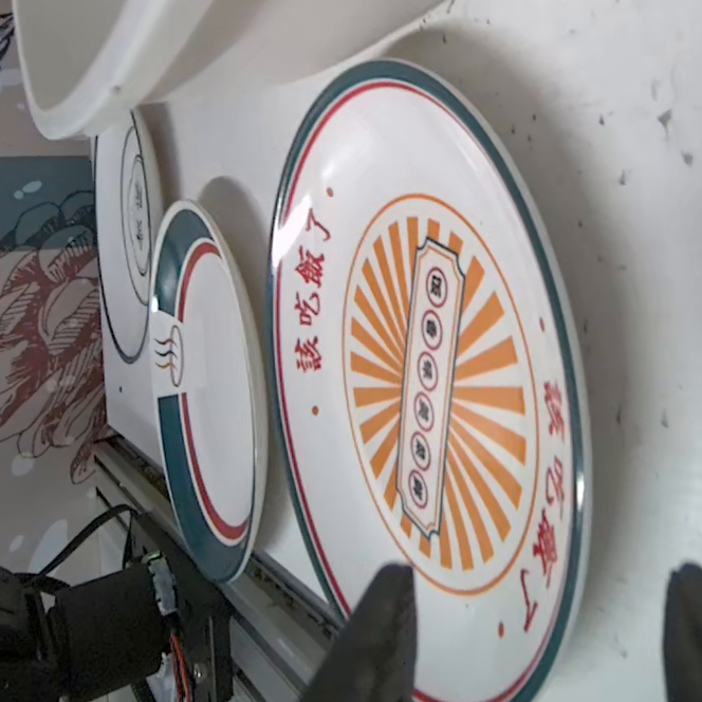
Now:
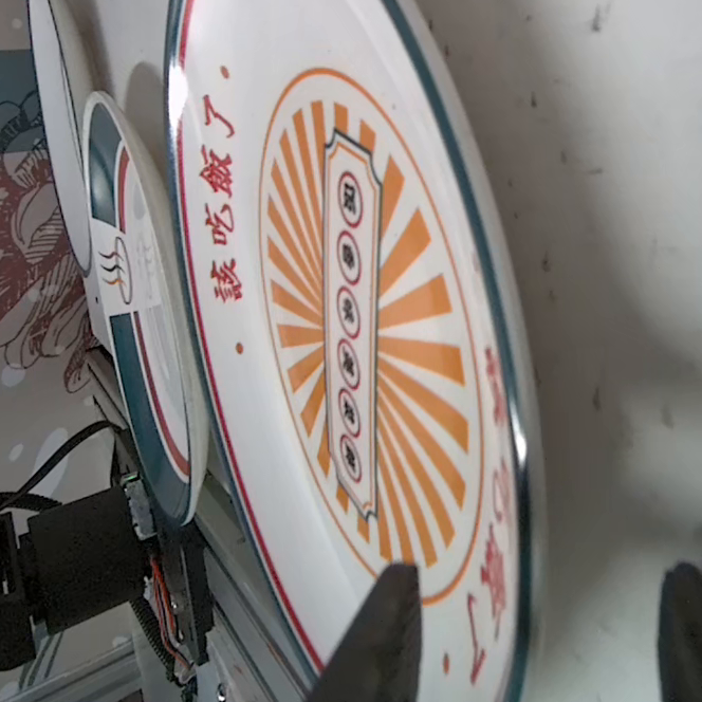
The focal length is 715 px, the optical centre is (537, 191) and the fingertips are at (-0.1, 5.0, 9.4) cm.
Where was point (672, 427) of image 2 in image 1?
[668, 428]
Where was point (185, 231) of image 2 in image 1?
[276, 314]
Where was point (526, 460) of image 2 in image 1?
[579, 450]
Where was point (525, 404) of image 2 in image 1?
[582, 414]
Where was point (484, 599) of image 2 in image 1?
[536, 568]
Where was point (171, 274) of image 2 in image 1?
[253, 351]
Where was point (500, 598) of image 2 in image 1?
[552, 558]
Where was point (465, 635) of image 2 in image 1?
[518, 600]
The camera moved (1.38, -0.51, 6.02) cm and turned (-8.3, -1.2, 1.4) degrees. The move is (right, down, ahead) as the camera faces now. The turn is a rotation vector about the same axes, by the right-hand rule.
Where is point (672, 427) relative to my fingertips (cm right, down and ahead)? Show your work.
Match in image 1: (668, 428)
Lens distortion: small
With the camera's turn undone = (668, 428) rotated by (8.3, 1.2, -1.4) degrees = (683, 315)
Parallax in y = 315 - 427 = -112 px
Pixels from centre = 315 - 191 = 124 px
Depth = (focal length * move down - pixels from centre * move ahead) / parallax = (715 * (-0.51) - 124 * 6.02) / (-112) = (-364.65 - 746.48) / (-112) = -1111.13 / (-112) = 9.9 cm
Right of the camera ≈ 1.9 cm
Down from the camera ≈ 3.1 cm
From the fingertips = (right, down, depth) - fingertips = (1.9, 3.1, 9.9) - (-0.1, 5.0, 9.4) = (2.0, -1.9, 0.5) cm
If I closed now, would that point be between the fingertips? maybe
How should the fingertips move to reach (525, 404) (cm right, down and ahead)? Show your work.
Match in image 1: (582, 414)
Lens distortion: small, but non-square pixels can throw off triangulation
Depth by eye ≈ 8.9 cm
Right of the camera ≈ -0.1 cm
Down from the camera ≈ 2.5 cm
From the fingertips = (right, down, depth) - fingertips = (-0.1, 2.5, 8.9) - (-0.1, 5.0, 9.4) = (0.0, -2.5, -0.5) cm
If I closed now, would that point be between the fingertips? no
